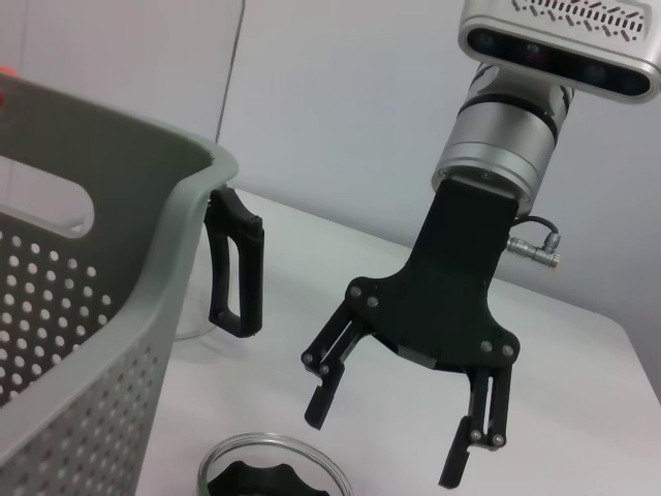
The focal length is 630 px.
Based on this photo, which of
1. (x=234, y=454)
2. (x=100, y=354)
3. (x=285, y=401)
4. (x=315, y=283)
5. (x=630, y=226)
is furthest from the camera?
(x=630, y=226)

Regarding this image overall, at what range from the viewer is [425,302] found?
12.43 inches

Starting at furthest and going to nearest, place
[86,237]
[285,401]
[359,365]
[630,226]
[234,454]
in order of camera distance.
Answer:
1. [630,226]
2. [359,365]
3. [285,401]
4. [234,454]
5. [86,237]

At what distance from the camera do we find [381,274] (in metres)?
0.72

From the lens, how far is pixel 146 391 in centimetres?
23.4

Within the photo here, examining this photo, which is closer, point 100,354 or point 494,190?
point 100,354

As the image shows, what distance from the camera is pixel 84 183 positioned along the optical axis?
0.28 m

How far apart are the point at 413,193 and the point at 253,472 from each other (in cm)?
55.4

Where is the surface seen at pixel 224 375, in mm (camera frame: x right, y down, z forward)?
(-71, 88, 450)

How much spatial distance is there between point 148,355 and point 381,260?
553mm

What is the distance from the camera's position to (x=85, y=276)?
11.29 inches

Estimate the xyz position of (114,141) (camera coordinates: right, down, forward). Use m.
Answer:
(-0.088, -0.047, 0.267)

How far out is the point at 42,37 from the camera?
1.601ft

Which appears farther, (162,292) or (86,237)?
(86,237)

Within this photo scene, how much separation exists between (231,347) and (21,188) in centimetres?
22.9

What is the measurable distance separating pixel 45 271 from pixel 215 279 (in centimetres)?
17.6

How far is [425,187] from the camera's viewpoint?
2.713ft

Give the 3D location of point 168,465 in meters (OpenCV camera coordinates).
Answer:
(-0.087, 0.119, 0.355)

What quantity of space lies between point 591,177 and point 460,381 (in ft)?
1.26

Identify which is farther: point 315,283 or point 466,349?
point 315,283

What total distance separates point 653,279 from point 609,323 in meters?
0.09

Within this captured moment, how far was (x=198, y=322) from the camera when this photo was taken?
0.50m

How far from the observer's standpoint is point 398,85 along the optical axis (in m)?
0.79
